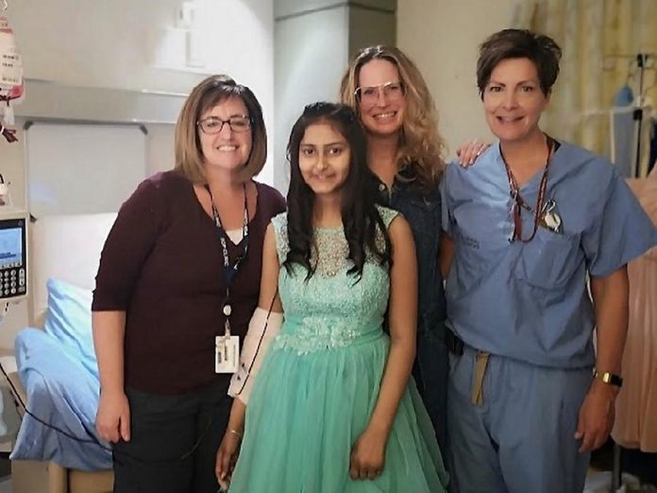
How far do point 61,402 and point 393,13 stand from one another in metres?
2.52

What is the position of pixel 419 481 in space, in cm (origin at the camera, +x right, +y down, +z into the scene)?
(19, 49, 155)

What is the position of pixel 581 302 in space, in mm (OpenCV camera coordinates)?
(547, 121, 1605)

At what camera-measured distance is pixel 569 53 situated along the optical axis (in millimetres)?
3062

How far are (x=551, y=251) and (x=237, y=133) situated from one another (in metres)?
0.75

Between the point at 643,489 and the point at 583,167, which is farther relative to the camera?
the point at 643,489

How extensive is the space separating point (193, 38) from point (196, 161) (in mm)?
1881

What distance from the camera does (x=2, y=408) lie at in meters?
2.47

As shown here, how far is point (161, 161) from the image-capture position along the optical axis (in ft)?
11.0

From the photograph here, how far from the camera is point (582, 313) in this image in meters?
1.61

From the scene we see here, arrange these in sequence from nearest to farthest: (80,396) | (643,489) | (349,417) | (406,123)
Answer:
(349,417) < (406,123) < (80,396) < (643,489)

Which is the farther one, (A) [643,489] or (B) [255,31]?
(B) [255,31]

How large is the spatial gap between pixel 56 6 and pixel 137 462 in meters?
1.99

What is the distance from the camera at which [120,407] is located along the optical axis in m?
1.69

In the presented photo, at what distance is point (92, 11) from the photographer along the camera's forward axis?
3.05 m

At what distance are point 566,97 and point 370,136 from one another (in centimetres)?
154

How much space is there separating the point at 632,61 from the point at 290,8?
1668 millimetres

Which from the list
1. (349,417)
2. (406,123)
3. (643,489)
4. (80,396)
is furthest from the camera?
(643,489)

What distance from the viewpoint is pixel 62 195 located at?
2.96m

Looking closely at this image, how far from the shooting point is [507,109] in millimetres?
1579

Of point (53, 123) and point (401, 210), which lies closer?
point (401, 210)

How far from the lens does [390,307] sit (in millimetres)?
1611

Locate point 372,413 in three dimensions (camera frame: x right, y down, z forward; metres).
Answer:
(0.09, 0.35, 1.56)
